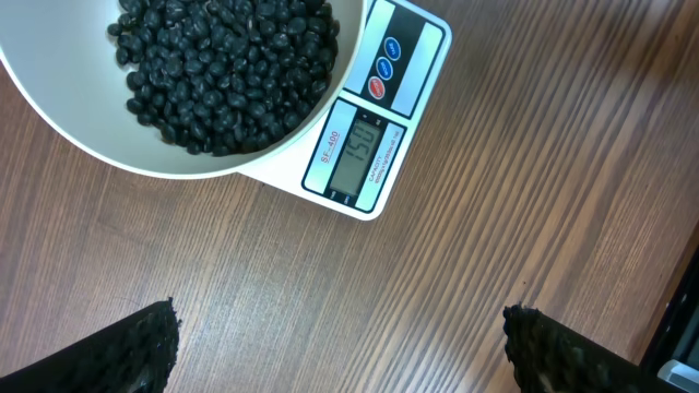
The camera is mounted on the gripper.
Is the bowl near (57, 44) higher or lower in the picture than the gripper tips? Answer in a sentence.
The bowl near (57, 44) is higher in the picture.
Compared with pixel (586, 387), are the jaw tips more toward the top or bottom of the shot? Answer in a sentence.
The jaw tips are closer to the top edge than pixel (586, 387).
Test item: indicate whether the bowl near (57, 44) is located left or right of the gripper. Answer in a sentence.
Relative to my fingers, the bowl near (57, 44) is on my left.
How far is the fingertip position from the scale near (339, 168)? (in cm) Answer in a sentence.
The gap between the jaw tips and the scale near (339, 168) is about 16.6 cm.
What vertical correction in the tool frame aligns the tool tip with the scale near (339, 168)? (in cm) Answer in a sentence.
The gripper's vertical error to the scale near (339, 168), expressed in its own frame, is 2.0 cm down.
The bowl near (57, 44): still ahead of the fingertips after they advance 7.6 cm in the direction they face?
Yes.
